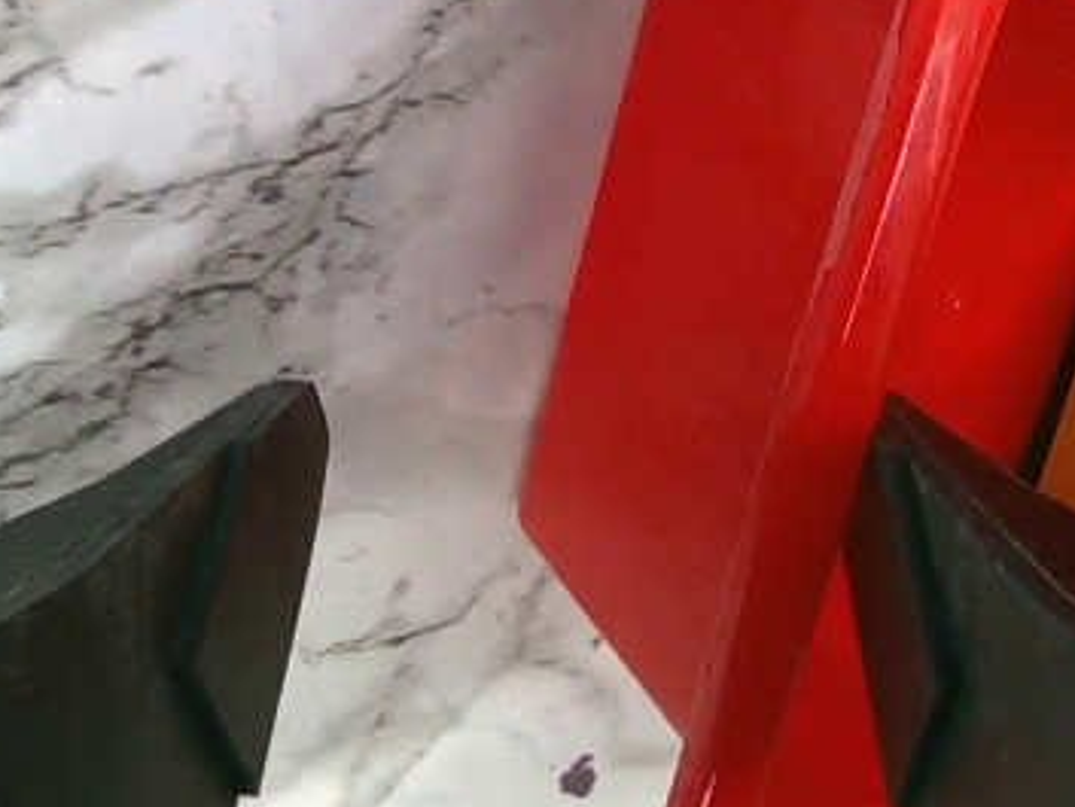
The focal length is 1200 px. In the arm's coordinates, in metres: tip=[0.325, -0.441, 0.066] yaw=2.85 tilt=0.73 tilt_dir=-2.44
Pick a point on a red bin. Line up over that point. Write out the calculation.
Red bin: pixel (893, 111)
Where the gripper would land: (458, 311)
Error right in the picture ≈ 0.022 m
Error up in the picture ≈ 0.041 m
Picture right, in the arm's axes = (cos(yaw), sin(yaw)) = (cos(2.85), sin(2.85)) = (-0.958, 0.287)
Picture up, in the arm's axes = (-sin(yaw), cos(yaw)) = (-0.287, -0.958)
Move = error right × picture right + error up × picture up = 0.022 × (-0.958, 0.287) + 0.041 × (-0.287, -0.958) = (-0.033, -0.033) m
New position = tip + move = (0.325, -0.441) + (-0.033, -0.033) = (0.292, -0.474) m
Length of the move = √((-0.033)² + (-0.033)²) = 0.047 m
Already lined up (within 0.02 m)? 0.047 ≥ 0.02, so no
